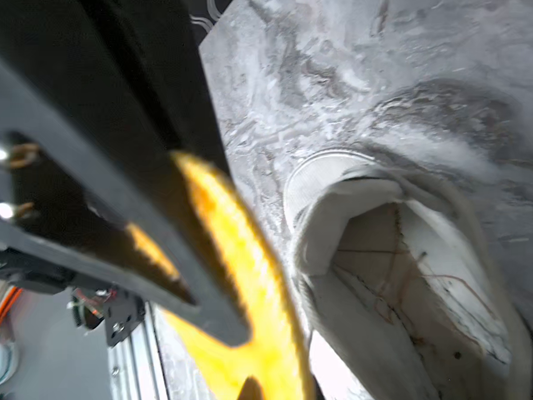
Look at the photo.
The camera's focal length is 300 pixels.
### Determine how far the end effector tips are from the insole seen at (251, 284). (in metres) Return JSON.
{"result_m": 0.044}

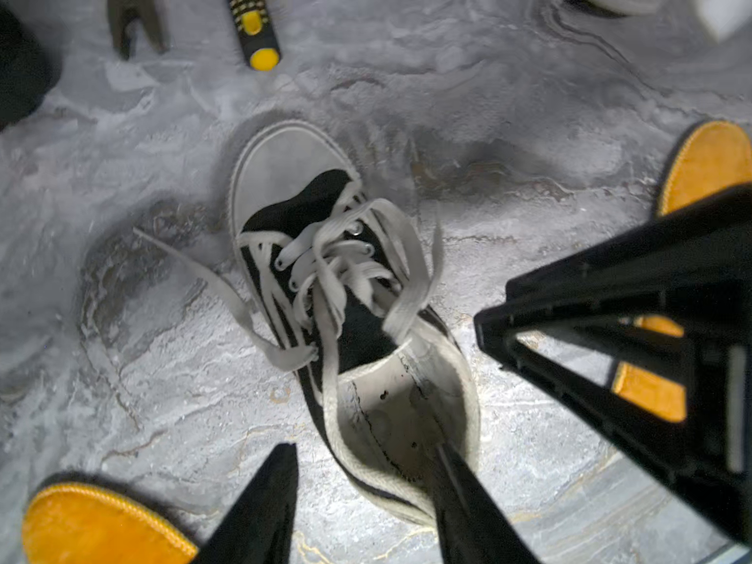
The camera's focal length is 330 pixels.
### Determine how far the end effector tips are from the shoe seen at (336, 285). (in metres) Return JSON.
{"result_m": 0.069}

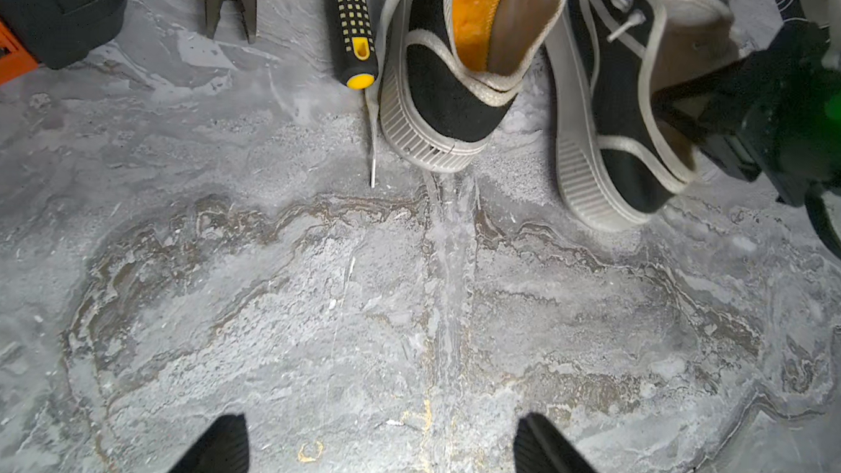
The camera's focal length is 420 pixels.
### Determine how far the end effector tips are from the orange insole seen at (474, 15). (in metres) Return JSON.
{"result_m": 0.274}

